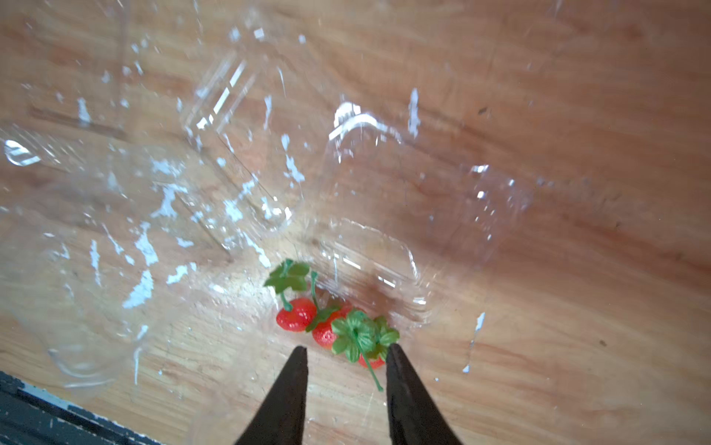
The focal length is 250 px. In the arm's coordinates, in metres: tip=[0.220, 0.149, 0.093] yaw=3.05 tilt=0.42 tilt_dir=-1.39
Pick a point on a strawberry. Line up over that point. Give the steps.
Strawberry: at (294, 319)
Going straight down, the gripper lands at: (364, 286)
Offset right in the picture ≈ -0.042 m
Offset up in the picture ≈ -0.013 m
Picture right, in the arm's axes = (cos(yaw), sin(yaw)) = (cos(3.05), sin(3.05)) = (-0.996, 0.091)
Picture up, in the arm's axes = (-sin(yaw), cos(yaw)) = (-0.091, -0.996)
Move = offset right × picture right + offset up × picture up = -0.042 × (-0.996, 0.091) + (-0.013) × (-0.091, -0.996) = (0.043, 0.009) m
Target = tip + move = (0.220, 0.149) + (0.043, 0.009) = (0.263, 0.158) m
Length of the move = √(0.043² + 0.009²) = 0.044 m
Lined up before the move (within 0.02 m)? 0.044 ≥ 0.02, so no
